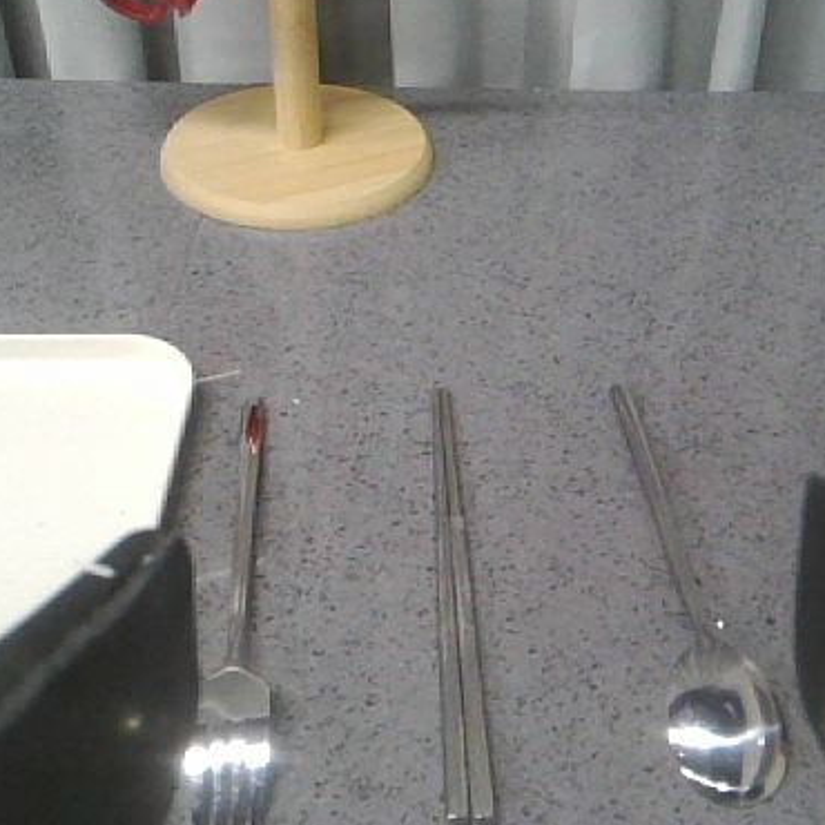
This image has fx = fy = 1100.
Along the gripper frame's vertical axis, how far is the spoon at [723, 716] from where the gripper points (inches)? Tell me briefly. Shift 6.8in down.
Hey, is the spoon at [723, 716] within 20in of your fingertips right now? yes
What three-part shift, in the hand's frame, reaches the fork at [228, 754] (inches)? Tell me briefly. Approximately 3.1in left, 6.7in down and 6.3in forward.
